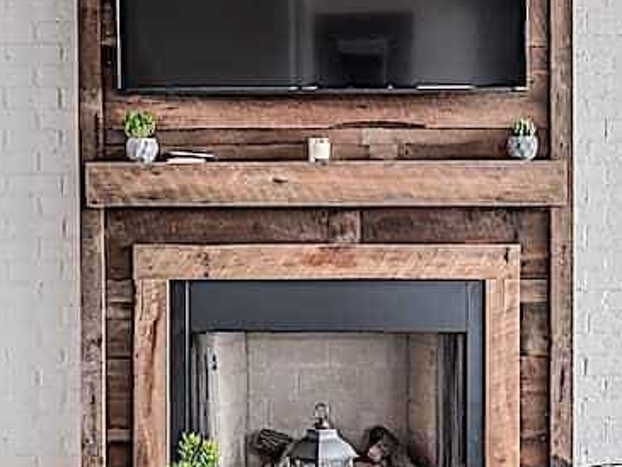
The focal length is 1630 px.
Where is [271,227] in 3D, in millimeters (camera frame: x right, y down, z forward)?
(-124, -19, 5153)

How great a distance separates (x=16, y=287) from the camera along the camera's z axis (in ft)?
17.4

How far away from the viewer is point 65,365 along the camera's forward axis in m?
5.32

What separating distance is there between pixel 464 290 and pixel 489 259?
13cm

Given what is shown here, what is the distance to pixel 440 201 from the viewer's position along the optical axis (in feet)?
16.7

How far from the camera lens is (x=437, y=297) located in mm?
5157

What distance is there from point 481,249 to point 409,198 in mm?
287

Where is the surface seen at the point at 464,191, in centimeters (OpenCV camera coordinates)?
(48, -13, 508)

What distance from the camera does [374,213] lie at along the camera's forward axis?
5.17m

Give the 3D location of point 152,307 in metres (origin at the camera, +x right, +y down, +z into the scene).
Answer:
(-0.50, 0.23, 5.12)

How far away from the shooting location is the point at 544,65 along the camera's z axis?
17.0 feet

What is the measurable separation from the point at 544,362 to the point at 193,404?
1120 mm

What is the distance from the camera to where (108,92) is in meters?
5.16

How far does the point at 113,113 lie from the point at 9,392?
3.22 feet

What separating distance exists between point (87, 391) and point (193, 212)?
2.14 feet

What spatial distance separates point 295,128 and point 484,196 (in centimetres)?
64

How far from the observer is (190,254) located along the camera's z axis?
5.12 m

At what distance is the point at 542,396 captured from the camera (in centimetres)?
518
